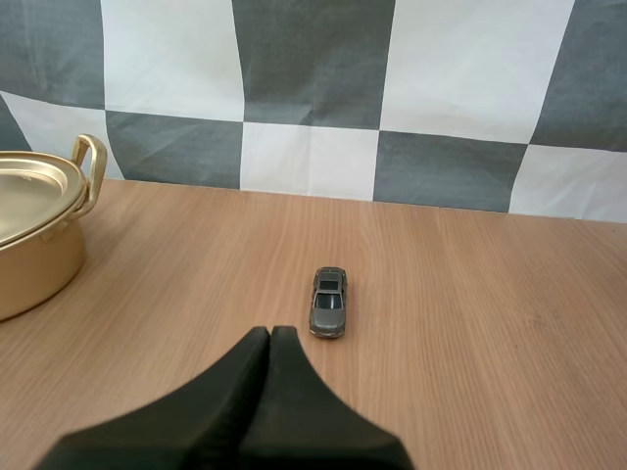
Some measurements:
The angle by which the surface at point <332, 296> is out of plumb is 72°.
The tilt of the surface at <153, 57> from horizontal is 83°.
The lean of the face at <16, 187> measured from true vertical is 82°.
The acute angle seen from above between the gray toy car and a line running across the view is 85°.
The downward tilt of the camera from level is 35°.
